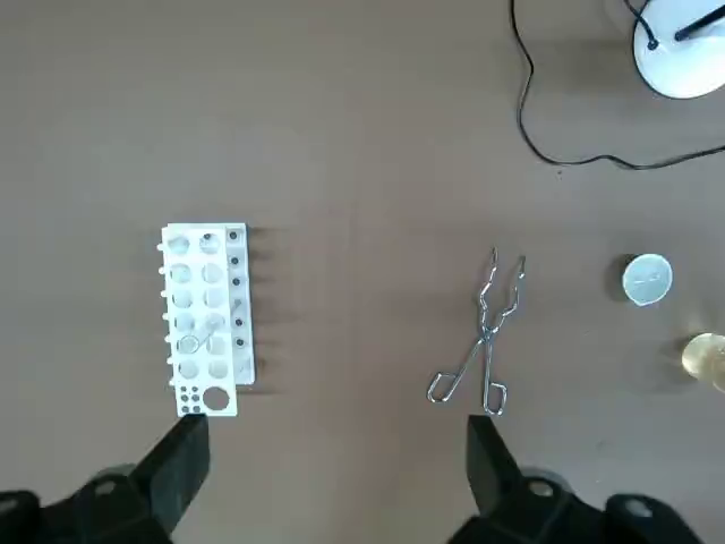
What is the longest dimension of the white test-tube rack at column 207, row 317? 0.223 meters
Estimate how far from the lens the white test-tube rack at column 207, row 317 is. 0.492 meters
